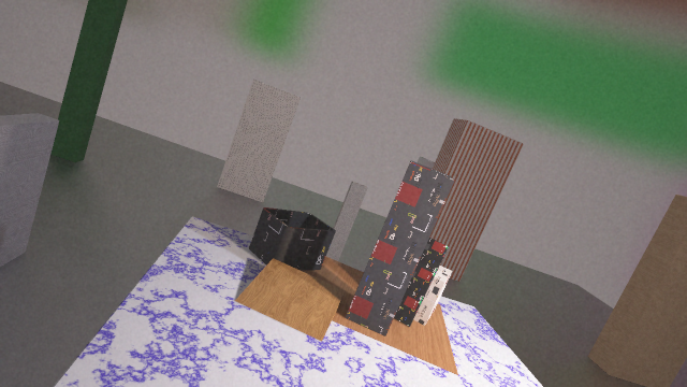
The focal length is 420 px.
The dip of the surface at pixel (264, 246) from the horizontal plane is 90°.
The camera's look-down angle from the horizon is 10°.
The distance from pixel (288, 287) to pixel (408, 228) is 20.3 cm.
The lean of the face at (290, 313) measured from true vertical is 79°.
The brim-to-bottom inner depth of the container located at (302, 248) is 7.5 cm.
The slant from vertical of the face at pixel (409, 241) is 0°.
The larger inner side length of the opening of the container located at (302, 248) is 11.2 cm.
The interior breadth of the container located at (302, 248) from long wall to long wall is 7.7 cm.
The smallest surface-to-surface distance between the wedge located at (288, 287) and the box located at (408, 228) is 1.7 cm.
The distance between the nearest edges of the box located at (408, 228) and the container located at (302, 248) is 10.5 cm.
